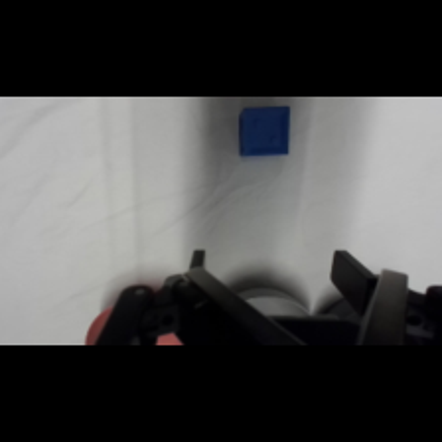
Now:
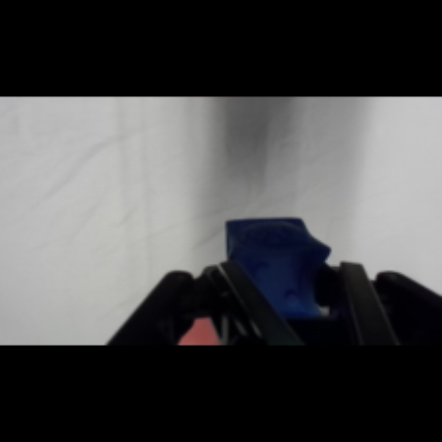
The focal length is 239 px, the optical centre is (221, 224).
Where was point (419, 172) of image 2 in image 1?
[405, 155]
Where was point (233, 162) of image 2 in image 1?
[202, 136]
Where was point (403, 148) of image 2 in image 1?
[389, 128]
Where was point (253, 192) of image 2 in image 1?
[224, 171]
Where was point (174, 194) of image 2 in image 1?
[134, 171]
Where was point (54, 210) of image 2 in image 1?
out of view
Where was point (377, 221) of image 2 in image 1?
[359, 209]
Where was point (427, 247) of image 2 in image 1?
[410, 238]
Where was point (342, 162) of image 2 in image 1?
[323, 141]
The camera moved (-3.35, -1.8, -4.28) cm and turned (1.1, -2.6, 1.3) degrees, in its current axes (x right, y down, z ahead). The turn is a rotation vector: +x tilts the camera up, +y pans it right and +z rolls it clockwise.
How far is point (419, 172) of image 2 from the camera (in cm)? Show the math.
In image 1: (405, 155)
Lens distortion: small
Corrected for the turn = (405, 155) rotated by (-1.1, 2.6, -1.3) degrees = (420, 153)
Disparity in y = 153 - 172 = -19 px
Pixels from centre = 153 - 224 = -71 px
Depth = (focal length * move down - pixels from centre * move ahead) / disparity = (239 * (-1.8) - (-71) * (-4.28)) / (-19) = (-430.2 - 303.88) / (-19) = -734.08 / (-19) = 38.6 cm
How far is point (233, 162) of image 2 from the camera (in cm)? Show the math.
In image 1: (202, 136)
Lens distortion: small
Corrected for the turn = (202, 136) rotated by (-1.1, 2.6, -1.3) degrees = (211, 142)
Disparity in x = 211 - 233 = -22 px
Pixels from centre = 211 - 221 = -10 px
Depth = (focal length * move right - pixels from centre * move ahead) / disparity = (239 * (-3.35) - (-10) * (-4.28)) / (-22) = (-800.65 - 42.8) / (-22) = -843.45 / (-22) = 38.3 cm
